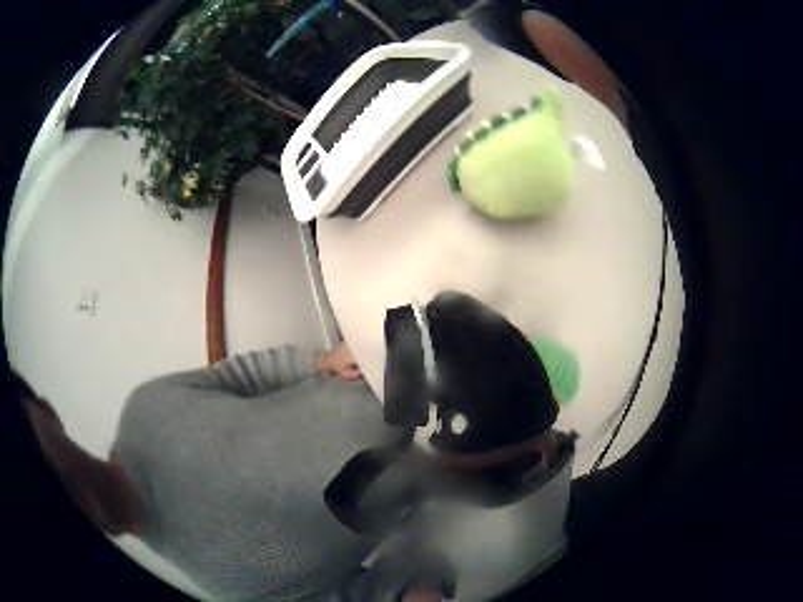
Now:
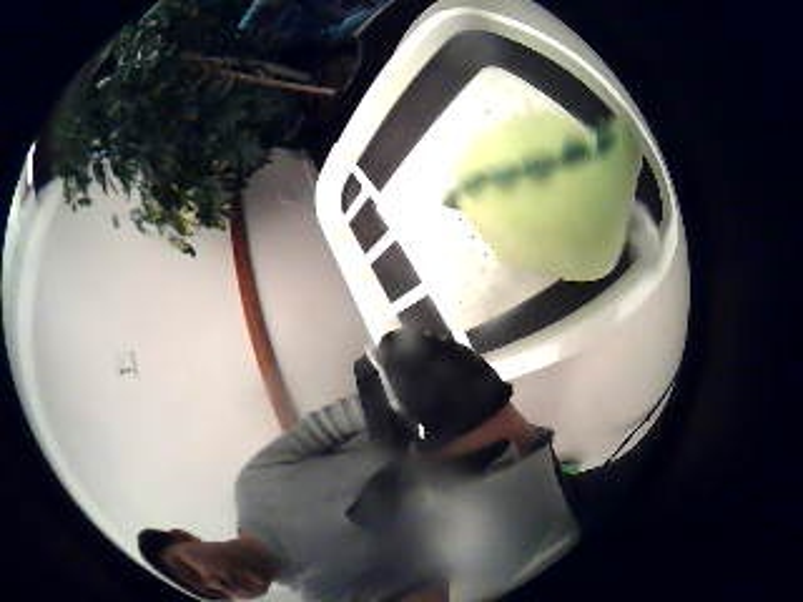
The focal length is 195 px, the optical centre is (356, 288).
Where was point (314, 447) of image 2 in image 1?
[236, 386]
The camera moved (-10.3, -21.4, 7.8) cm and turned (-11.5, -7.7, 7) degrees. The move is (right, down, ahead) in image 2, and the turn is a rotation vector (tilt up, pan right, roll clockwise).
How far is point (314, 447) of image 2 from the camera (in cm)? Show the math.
In image 1: (236, 386)
Lens distortion: too large to triangulate
Depth: about 38.8 cm
